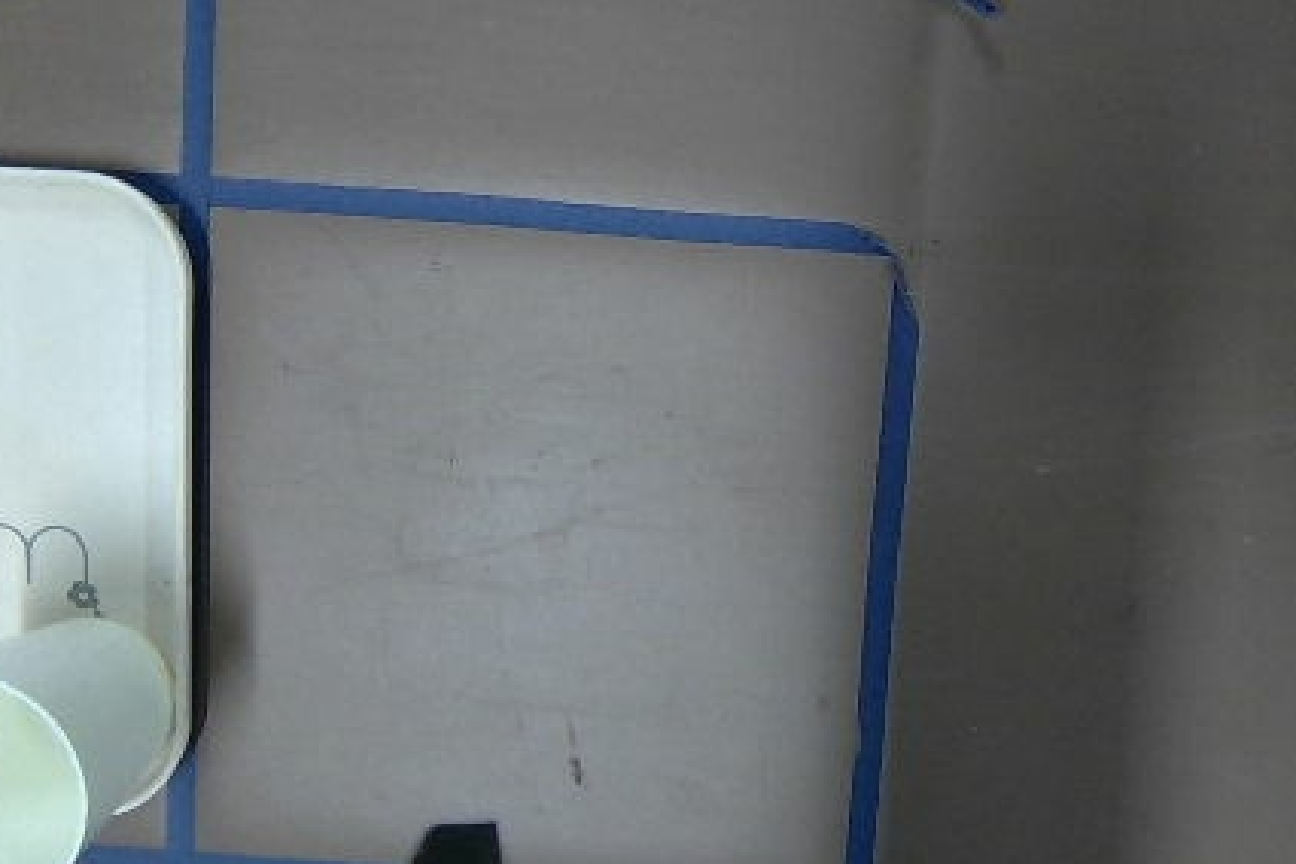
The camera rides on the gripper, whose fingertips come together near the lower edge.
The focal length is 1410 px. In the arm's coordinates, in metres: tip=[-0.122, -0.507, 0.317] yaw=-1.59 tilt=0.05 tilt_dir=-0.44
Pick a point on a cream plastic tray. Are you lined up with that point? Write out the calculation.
Cream plastic tray: pixel (22, 293)
Spot straight below the gripper: (865, 443)
Gap right in the picture ≈ -0.283 m
Gap up in the picture ≈ 0.059 m
Picture right, in the arm's axes = (cos(yaw), sin(yaw)) = (cos(-1.59), sin(-1.59)) = (-0.019, -1.000)
Picture up, in the arm's axes = (-sin(yaw), cos(yaw)) = (1.000, -0.019)
Move = gap right · picture right + gap up · picture up = -0.283 · (-0.019, -1.000) + 0.059 · (1.000, -0.019) = (0.064, 0.282) m
Target = tip + move = (-0.122, -0.507) + (0.064, 0.282) = (-0.058, -0.225) m
Length of the move = √(0.064² + 0.282²) = 0.289 m
Lined up (within 0.02 m)? 0.289 ≥ 0.02, so no
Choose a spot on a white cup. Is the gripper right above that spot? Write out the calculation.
White cup: pixel (1, 749)
Spot straight below the gripper: (865, 443)
Gap right in the picture ≈ -0.297 m
Gap up in the picture ≈ -0.097 m
Picture right, in the arm's axes = (cos(yaw), sin(yaw)) = (cos(-1.59), sin(-1.59)) = (-0.019, -1.000)
Picture up, in the arm's axes = (-sin(yaw), cos(yaw)) = (1.000, -0.019)
Move = gap right · picture right + gap up · picture up = -0.297 · (-0.019, -1.000) + (-0.097) · (1.000, -0.019) = (-0.091, 0.299) m
Target = tip + move = (-0.122, -0.507) + (-0.091, 0.299) = (-0.213, -0.208) m
Length of the move = √((-0.091)² + 0.299²) = 0.313 m
Lined up (within 0.02 m)? 0.313 ≥ 0.02, so no
